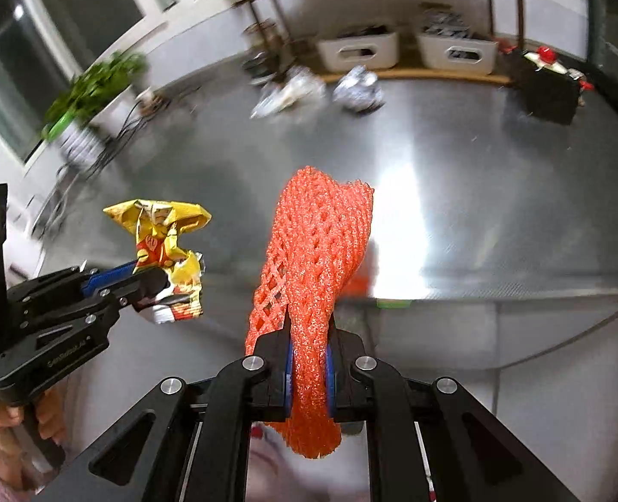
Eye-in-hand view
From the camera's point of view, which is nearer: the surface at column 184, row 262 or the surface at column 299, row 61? The surface at column 184, row 262
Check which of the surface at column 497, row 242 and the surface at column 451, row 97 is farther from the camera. The surface at column 451, row 97
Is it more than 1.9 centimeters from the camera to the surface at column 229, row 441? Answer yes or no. Yes
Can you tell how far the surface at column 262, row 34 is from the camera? 40.2 centimeters
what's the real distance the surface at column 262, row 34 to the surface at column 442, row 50 35.3 centimeters
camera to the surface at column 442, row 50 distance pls 28.5 centimeters
